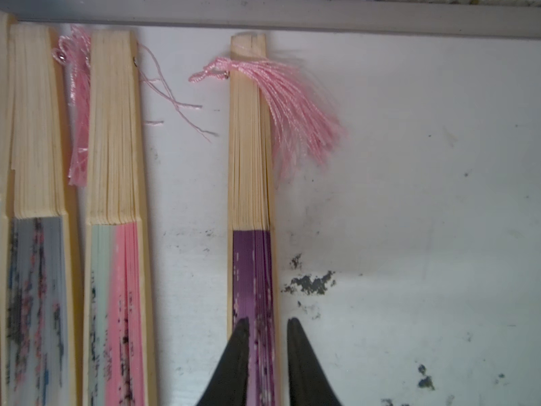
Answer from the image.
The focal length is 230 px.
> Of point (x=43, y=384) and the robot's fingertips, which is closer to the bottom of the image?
point (x=43, y=384)
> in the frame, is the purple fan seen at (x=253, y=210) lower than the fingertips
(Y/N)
N
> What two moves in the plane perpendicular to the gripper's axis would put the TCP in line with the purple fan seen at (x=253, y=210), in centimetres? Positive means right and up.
[-0.9, 2.9]
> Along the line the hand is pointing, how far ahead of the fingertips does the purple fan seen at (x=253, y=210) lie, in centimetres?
4.4
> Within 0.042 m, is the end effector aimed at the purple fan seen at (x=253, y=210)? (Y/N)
Y
